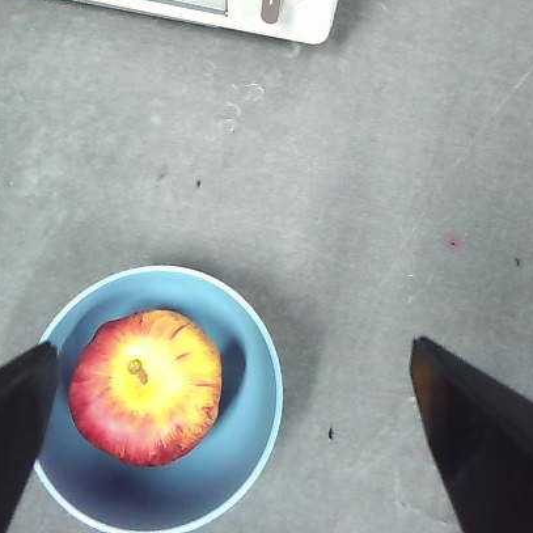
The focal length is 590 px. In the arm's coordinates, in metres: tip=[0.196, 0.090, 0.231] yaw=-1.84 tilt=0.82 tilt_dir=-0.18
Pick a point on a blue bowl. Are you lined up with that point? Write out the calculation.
Blue bowl: pixel (257, 422)
Going straight down, the gripper lands at: (267, 433)
Gap right in the image ≈ -0.005 m
Gap up in the image ≈ 0.007 m
Image right, in the arm's axes = (cos(yaw), sin(yaw)) = (cos(-1.84), sin(-1.84)) = (-0.266, -0.964)
Image up, in the arm's axes = (-sin(yaw), cos(yaw)) = (0.964, -0.266)
Move = gap right · image right + gap up · image up = -0.005 · (-0.266, -0.964) + 0.007 · (0.964, -0.266) = (0.008, 0.003) m
New position = tip + move = (0.196, 0.090) + (0.008, 0.003) = (0.204, 0.093) m
Distance to move = √(0.008² + 0.003²) = 0.009 m
Lined up (within 0.02 m)? 0.009 < 0.02, so yes
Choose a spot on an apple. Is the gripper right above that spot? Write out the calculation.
Apple: pixel (147, 385)
Going straight down, the gripper lands at: (267, 433)
Gap right in the image ≈ -0.053 m
Gap up in the image ≈ 0.020 m
Image right, in the arm's axes = (cos(yaw), sin(yaw)) = (cos(-1.84), sin(-1.84)) = (-0.266, -0.964)
Image up, in the arm's axes = (-sin(yaw), cos(yaw)) = (0.964, -0.266)
Move = gap right · image right + gap up · image up = -0.053 · (-0.266, -0.964) + 0.020 · (0.964, -0.266) = (0.033, 0.046) m
New position = tip + move = (0.196, 0.090) + (0.033, 0.046) = (0.229, 0.136) m
Distance to move = √(0.033² + 0.046²) = 0.057 m
Lined up (within 0.02 m)? 0.057 ≥ 0.02, so no
